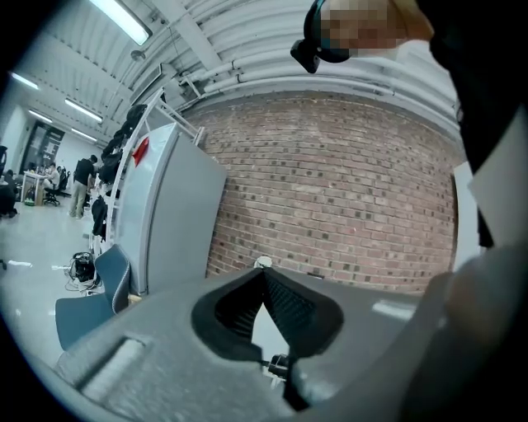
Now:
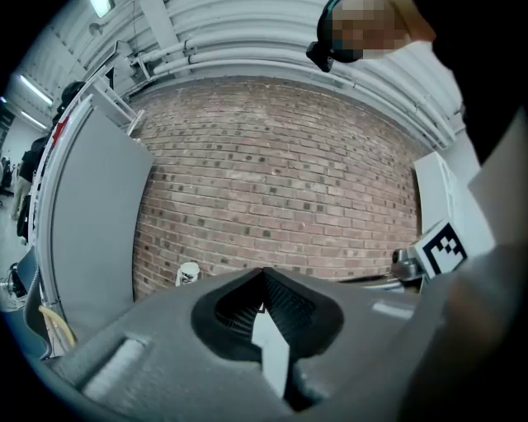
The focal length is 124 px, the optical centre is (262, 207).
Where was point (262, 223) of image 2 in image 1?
[322, 228]
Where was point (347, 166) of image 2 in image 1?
[392, 178]
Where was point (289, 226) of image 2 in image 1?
[344, 230]
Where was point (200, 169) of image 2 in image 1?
[269, 182]
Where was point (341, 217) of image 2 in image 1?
[385, 224]
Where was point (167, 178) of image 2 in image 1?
[240, 189]
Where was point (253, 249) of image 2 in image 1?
[314, 248]
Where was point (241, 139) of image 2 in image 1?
[301, 156]
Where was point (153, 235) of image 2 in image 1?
[228, 234]
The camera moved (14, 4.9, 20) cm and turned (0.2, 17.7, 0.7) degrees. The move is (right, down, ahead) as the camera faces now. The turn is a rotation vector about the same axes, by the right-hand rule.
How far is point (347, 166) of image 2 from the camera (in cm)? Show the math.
Same point in image 1: (392, 178)
Lens distortion: too large to triangulate
Estimated depth: about 70.1 cm
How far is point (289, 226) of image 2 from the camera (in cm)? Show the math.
Same point in image 1: (344, 230)
Lens distortion: too large to triangulate
Estimated depth: about 63.7 cm
